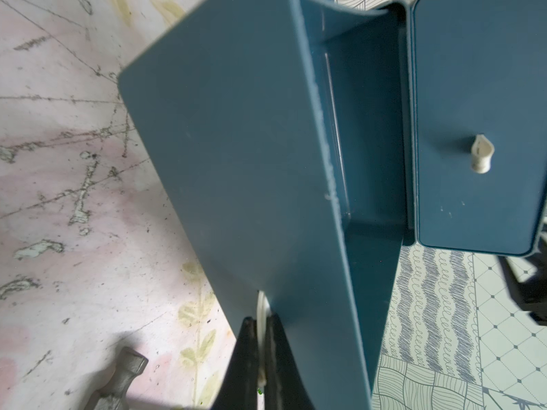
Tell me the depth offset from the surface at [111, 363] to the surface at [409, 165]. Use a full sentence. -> Along the depth axis, the surface at [409, 165] lies beyond the surface at [111, 363] by 5.8cm.
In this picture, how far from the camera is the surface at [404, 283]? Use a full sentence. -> The surface at [404, 283] is at a depth of 62.7cm.
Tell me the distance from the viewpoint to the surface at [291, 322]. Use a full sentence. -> In camera coordinates, the surface at [291, 322] has a depth of 8.7cm.
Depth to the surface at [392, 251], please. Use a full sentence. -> The surface at [392, 251] appears at a camera distance of 23.5cm.
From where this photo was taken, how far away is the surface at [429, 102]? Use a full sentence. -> The z-distance from the camera to the surface at [429, 102] is 16.1cm.
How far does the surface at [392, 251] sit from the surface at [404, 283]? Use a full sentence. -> A string stretched from the surface at [404, 283] to the surface at [392, 251] would measure 47.7cm.
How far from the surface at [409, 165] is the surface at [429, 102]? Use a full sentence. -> The surface at [409, 165] lies at a distance from the surface at [429, 102] of about 4.9cm.
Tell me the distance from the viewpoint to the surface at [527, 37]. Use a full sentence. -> By my estimate, the surface at [527, 37] is 12.8cm from the camera.
